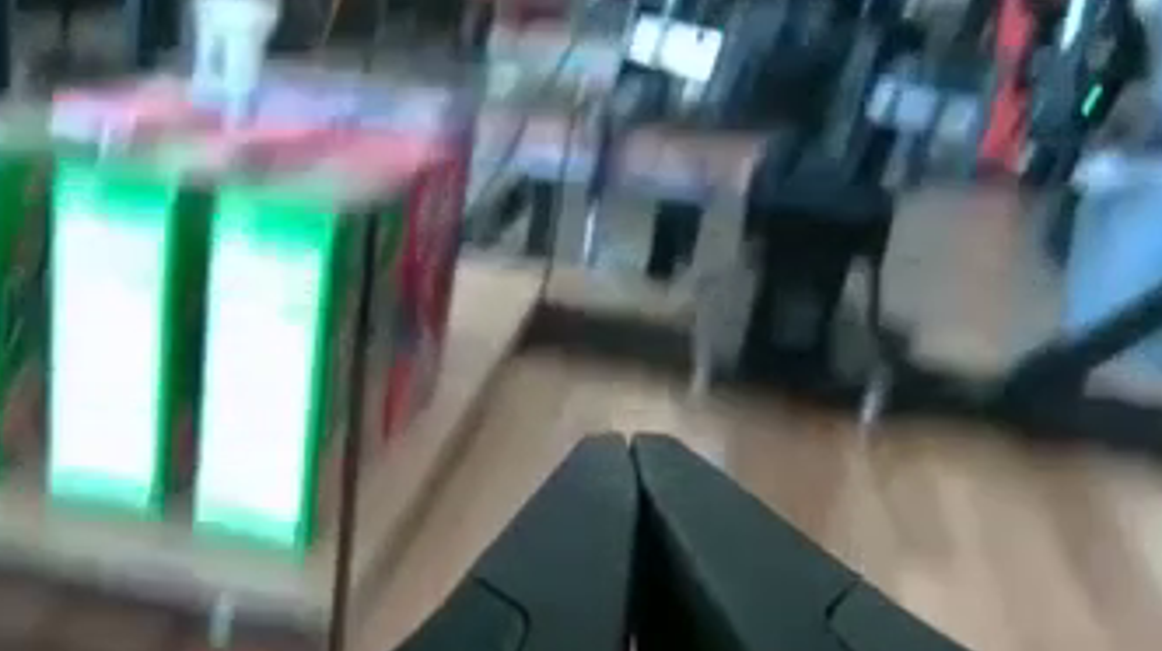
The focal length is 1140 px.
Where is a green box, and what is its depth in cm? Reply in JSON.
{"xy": [127, 197], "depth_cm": 36.5}
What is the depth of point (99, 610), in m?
0.42
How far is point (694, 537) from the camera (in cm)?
8.2
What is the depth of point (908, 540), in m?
0.55
